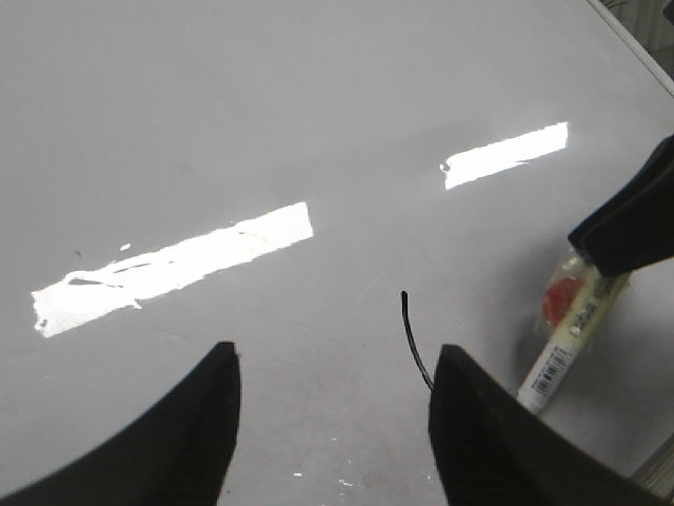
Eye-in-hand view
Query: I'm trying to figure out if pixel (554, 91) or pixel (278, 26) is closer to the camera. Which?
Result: pixel (278, 26)
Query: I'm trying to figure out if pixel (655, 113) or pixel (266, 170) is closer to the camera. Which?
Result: pixel (266, 170)
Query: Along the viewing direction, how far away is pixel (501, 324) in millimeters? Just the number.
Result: 296
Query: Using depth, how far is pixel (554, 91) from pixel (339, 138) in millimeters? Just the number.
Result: 217
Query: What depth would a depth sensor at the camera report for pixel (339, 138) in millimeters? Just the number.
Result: 325
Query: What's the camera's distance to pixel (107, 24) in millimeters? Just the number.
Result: 307
